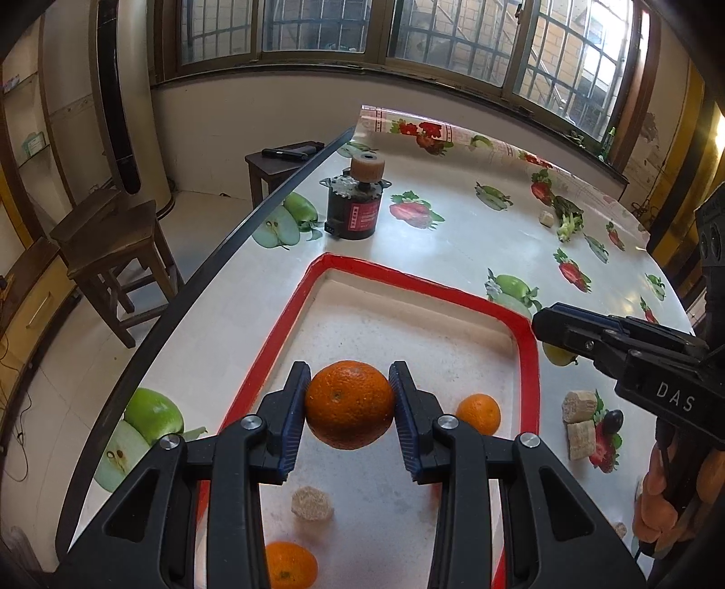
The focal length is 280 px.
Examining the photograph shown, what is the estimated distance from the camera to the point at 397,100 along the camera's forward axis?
1000mm

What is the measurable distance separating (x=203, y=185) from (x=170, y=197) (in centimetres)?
25.4

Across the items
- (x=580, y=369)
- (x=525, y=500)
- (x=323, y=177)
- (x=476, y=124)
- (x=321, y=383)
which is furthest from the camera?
(x=476, y=124)

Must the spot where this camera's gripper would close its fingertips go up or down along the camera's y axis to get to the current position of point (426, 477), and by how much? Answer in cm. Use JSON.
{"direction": "down", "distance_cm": 1.7}

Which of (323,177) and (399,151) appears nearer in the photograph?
(323,177)

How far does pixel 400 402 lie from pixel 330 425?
0.088 ft

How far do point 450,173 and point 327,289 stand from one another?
1.210ft

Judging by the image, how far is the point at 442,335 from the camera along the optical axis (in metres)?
0.230

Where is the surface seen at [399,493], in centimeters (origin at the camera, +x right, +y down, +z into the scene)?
(3.3, 12.8, 14.7)

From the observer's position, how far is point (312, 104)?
3.615ft

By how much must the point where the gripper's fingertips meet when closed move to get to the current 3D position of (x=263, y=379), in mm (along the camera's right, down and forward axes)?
(-57, 21, 47)

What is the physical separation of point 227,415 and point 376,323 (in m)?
0.138

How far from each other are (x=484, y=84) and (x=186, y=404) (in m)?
1.474

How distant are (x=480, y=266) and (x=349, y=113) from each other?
115.7cm

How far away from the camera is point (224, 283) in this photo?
0.718ft

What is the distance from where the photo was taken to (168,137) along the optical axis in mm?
1333

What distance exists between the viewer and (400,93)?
97.0 cm

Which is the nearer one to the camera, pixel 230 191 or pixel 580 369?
pixel 580 369

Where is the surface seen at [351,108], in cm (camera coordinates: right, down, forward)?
(1.6, -87.2, 107.7)

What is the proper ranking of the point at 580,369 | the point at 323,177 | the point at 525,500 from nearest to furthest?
the point at 525,500, the point at 580,369, the point at 323,177

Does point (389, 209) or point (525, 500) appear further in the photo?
point (389, 209)

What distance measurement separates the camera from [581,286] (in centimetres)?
30.6

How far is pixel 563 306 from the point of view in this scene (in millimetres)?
134

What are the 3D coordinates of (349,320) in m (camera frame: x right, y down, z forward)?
(0.001, 0.019, 0.231)

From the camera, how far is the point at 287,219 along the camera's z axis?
0.941 feet

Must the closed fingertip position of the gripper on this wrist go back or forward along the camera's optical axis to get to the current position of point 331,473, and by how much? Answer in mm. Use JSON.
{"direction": "forward", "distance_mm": 23}

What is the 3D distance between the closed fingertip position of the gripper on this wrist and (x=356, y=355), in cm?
8.1
